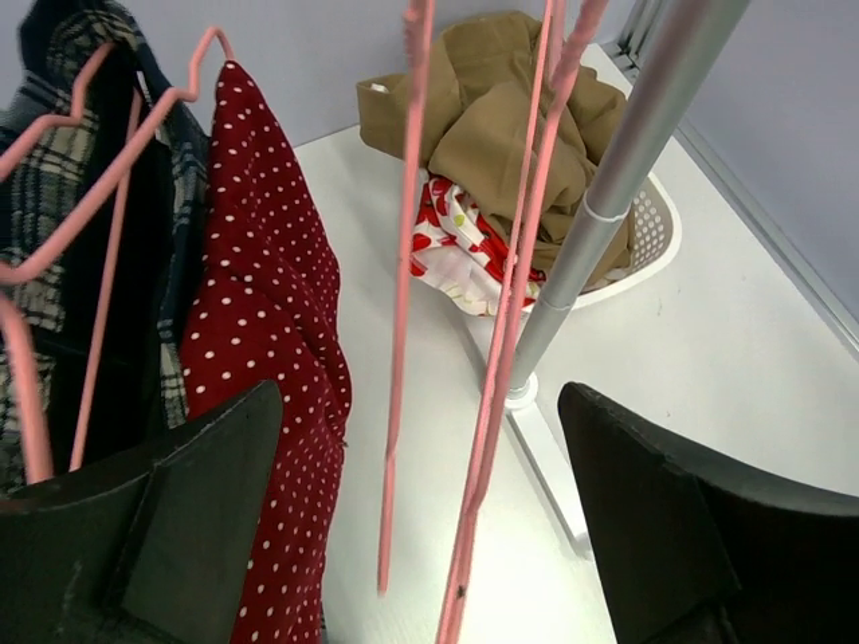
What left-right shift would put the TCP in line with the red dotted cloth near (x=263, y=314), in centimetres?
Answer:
Close to 8.0 centimetres to the left.
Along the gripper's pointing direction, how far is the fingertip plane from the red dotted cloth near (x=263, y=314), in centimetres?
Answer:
Looks like 8.5 centimetres.
